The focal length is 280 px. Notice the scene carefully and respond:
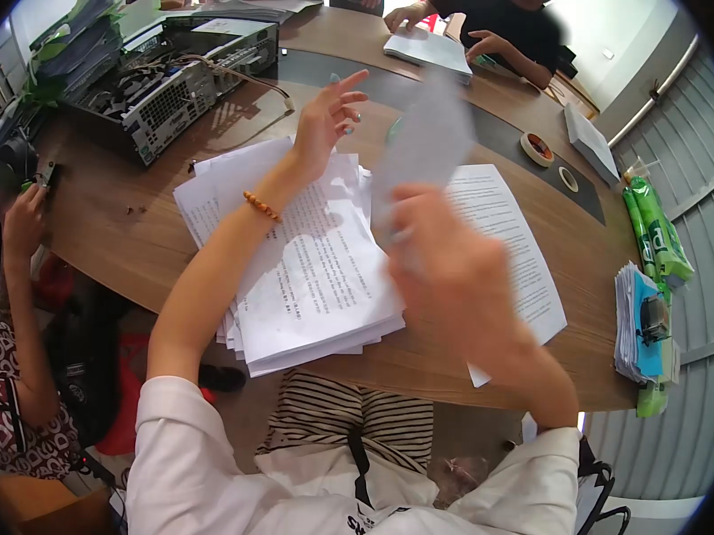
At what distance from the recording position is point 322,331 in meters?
0.230

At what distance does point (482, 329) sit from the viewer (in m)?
0.136

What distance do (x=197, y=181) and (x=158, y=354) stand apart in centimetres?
17.7

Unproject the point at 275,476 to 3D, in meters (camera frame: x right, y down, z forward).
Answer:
(-0.129, 0.340, 0.339)

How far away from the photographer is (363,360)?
27.7 cm

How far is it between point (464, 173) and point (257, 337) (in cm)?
37.0

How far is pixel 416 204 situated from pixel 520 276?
0.952 feet

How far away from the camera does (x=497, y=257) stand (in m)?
0.135

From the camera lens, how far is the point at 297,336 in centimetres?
22.6

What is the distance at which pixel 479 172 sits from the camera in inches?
15.83

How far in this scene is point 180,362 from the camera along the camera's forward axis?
18.3cm

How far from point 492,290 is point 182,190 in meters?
0.286

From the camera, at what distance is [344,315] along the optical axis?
240mm

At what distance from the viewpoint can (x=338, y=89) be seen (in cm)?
23.7

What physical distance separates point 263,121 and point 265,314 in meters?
0.298

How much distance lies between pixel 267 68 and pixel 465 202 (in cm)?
42.7

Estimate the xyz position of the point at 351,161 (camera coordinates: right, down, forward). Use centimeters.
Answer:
(-0.6, -13.2, 32.5)

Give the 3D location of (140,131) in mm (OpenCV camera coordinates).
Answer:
(-275, -178, 239)
